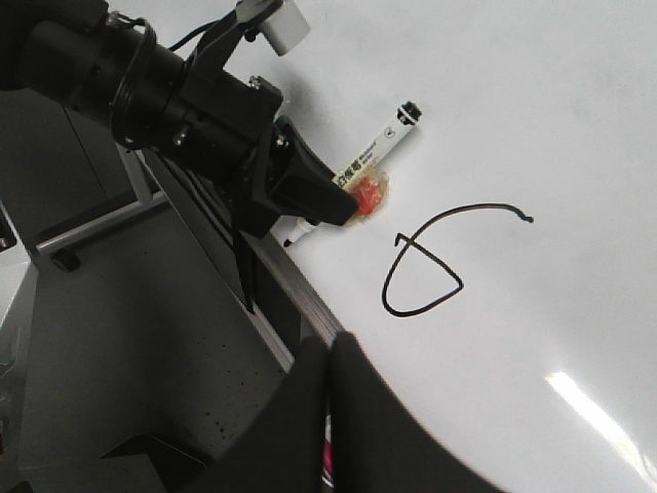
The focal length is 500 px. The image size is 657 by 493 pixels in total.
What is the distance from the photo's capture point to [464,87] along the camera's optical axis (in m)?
0.330

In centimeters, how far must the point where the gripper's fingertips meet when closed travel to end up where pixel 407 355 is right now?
22.6

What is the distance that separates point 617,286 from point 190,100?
25.1cm

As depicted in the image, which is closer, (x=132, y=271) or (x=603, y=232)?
(x=603, y=232)

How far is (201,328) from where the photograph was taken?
4.070 feet

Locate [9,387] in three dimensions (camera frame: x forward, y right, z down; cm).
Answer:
(51.6, -32.9, 15.5)

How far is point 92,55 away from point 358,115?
182 mm

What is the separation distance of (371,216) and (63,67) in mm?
204

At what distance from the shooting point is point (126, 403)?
3.727 ft

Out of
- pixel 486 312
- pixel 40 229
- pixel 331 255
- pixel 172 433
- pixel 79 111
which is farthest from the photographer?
pixel 40 229

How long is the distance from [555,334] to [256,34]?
0.236 metres

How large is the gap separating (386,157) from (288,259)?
107mm

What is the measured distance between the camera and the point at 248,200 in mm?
261

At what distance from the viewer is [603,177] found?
0.285 meters

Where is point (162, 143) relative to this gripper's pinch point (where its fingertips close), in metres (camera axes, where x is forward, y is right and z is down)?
(0.159, -0.094, -0.082)

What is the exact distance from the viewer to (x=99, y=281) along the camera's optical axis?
128.5cm

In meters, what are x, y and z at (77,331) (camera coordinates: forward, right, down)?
(1.216, -0.612, 0.229)

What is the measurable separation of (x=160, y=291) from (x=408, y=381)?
3.513 feet

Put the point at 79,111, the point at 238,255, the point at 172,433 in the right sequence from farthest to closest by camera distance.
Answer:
the point at 172,433, the point at 238,255, the point at 79,111

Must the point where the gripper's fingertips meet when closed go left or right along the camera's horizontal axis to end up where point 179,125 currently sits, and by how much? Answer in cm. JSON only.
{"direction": "left", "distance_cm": 8.3}

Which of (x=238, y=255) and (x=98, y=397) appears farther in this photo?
(x=98, y=397)

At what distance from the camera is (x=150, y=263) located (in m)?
1.323

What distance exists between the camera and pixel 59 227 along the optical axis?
1231 millimetres

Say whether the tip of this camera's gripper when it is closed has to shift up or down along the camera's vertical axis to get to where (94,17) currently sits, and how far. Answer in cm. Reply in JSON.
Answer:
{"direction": "up", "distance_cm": 13.6}

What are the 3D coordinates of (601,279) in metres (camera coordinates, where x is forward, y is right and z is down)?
(0.281, 0.149, 0.025)

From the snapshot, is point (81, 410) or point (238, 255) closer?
point (238, 255)

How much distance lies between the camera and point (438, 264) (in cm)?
32.8
